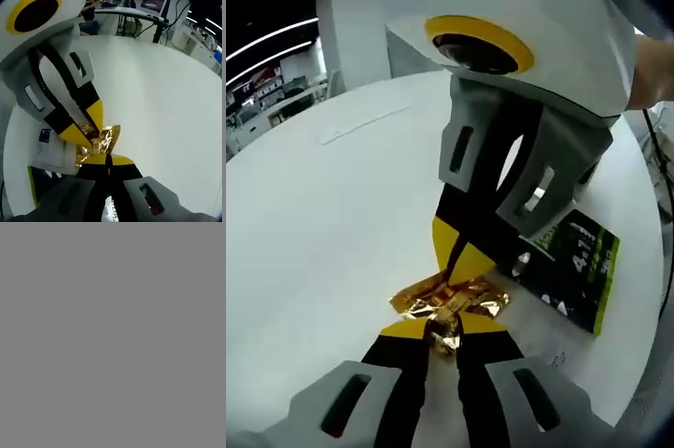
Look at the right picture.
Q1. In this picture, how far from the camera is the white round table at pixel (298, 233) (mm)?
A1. I'd estimate 170 mm.

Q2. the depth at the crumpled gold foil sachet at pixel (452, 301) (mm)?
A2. Roughly 134 mm from the viewpoint.

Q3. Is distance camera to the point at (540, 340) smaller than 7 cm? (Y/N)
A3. N

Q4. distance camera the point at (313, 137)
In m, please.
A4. About 0.344 m from the camera.

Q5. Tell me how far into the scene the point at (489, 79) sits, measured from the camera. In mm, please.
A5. About 63 mm from the camera.

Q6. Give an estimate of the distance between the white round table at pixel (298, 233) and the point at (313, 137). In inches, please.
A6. Somewhere around 12.3 in.

